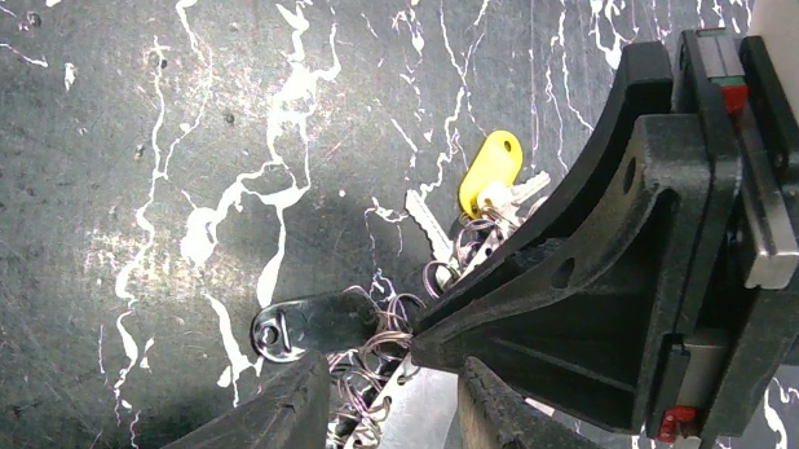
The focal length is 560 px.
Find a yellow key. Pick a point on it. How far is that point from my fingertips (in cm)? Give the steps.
Where the fingertips would meet: at (390, 367), depth ≈ 14.9 cm
Yellow key: at (495, 166), depth ≈ 26.0 cm
Forward = object depth - fingertip depth = 26.0 - 14.9 = 11.1 cm
Right of the fingertips ≈ 4.7 cm
Down from the fingertips ≈ -8.0 cm
Straight-line distance = sqrt(forward^2 + right^2 + down^2) = sqrt(11.1^2 + 4.7^2 + (-8.0)^2) = 14.5 cm
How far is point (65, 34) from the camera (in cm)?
17.6
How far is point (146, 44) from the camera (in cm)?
18.8
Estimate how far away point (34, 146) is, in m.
0.169
